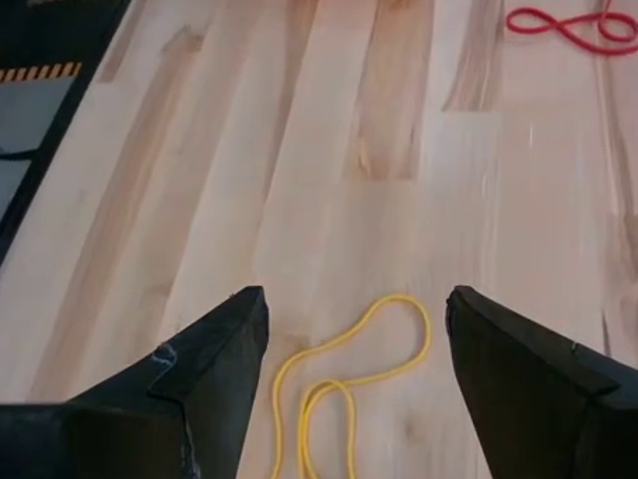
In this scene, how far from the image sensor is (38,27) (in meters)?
2.050

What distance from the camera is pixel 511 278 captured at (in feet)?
0.709

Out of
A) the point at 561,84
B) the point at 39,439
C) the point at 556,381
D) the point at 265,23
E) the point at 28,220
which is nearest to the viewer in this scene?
the point at 39,439

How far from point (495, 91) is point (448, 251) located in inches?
4.11

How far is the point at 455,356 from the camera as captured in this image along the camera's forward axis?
0.330ft

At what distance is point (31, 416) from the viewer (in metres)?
0.035

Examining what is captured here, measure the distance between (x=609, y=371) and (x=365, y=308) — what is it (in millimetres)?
164

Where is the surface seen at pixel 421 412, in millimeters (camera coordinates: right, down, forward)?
(45, 76, 202)

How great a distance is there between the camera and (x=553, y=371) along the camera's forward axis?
6.7 centimetres

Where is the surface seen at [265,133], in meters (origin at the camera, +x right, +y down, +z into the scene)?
(-0.035, -0.069, 0.296)

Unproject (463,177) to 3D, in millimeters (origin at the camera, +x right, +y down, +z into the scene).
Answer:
(78, -34, 245)

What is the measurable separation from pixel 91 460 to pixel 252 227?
233mm

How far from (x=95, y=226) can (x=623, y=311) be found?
0.303 m

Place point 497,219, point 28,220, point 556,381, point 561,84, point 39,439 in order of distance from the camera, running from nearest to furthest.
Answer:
1. point 39,439
2. point 556,381
3. point 497,219
4. point 561,84
5. point 28,220

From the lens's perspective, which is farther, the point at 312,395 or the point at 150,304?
the point at 150,304

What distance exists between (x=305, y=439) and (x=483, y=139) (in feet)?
0.593

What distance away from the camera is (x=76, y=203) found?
0.317m

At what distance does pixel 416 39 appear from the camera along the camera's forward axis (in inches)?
11.67

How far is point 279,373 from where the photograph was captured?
0.226 meters

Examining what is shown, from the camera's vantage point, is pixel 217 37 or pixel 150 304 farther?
pixel 217 37

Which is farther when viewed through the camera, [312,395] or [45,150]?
[45,150]

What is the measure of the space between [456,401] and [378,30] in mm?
241

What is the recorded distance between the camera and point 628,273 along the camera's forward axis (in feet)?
0.664
